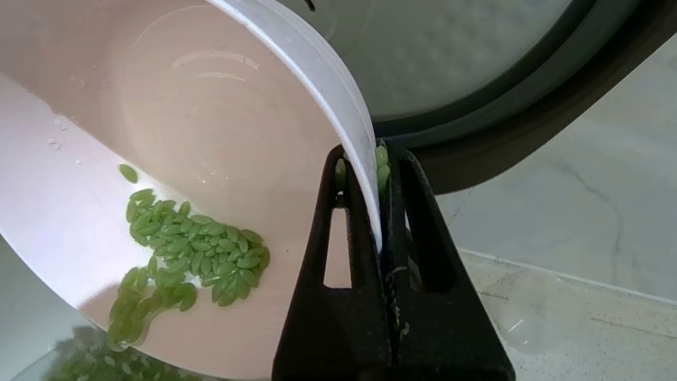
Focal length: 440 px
Input: How do the spot at pixel <182, 336> and the spot at pixel <133, 24> compare, which is closer to the camera?
Options: the spot at pixel <182, 336> | the spot at pixel <133, 24>
Output: the spot at pixel <133, 24>
Input: Which of the spot at pixel <598, 261> and the spot at pixel <295, 208> is the camera farther from?
Options: the spot at pixel <598, 261> | the spot at pixel <295, 208>
Output: the spot at pixel <598, 261>
Input: Judge whether the pale pink bowl at <114, 152> lies more than 0.09 metres away from the camera.
Options: No | Yes
Output: Yes
Input: How far would I have to move to get from the pale pink bowl at <114, 152> to the spot at pixel <170, 204> in a straight line?
Options: 0.06 metres | 0.03 metres
Output: 0.03 metres
Input: As seen in the photo, which lies farther from the camera: the spot at pixel <170, 204> or the spot at pixel <645, 266>?
Options: the spot at pixel <645, 266> | the spot at pixel <170, 204>
Output: the spot at pixel <645, 266>
Input: What's the distance to the spot at pixel <195, 334> from the camera position?
Options: 0.19 metres | 0.73 metres | 0.38 metres
Output: 0.19 metres
